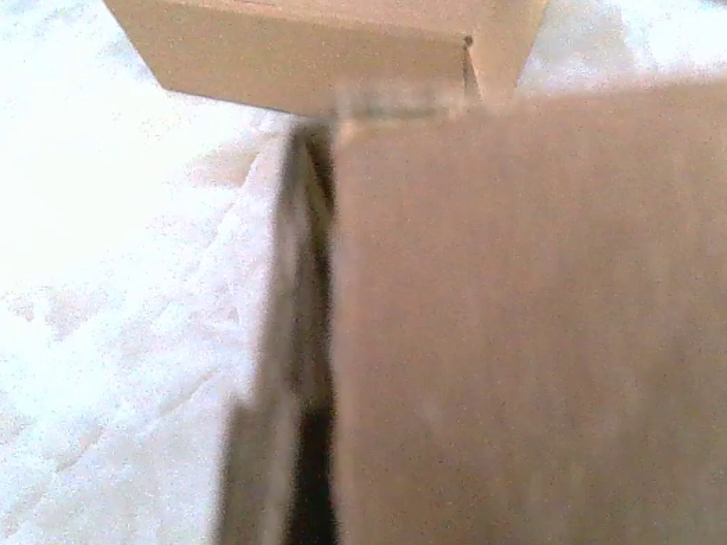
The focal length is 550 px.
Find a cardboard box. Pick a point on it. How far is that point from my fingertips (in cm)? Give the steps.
Where the fingertips would meet: pixel (429, 522), depth ≈ 9.4 cm
Cardboard box: pixel (264, 46), depth ≈ 21.2 cm
Ahead = object depth - fingertip depth = 21.2 - 9.4 = 11.8 cm
Right of the fingertips ≈ -6.3 cm
Down from the fingertips ≈ -14.2 cm
Distance = √(ahead² + right² + down²) = √(11.8² + (-6.3)² + (-14.2)²) = 19.5 cm
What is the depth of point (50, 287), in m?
0.21
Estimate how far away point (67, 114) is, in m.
0.26
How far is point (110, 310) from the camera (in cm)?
20.7
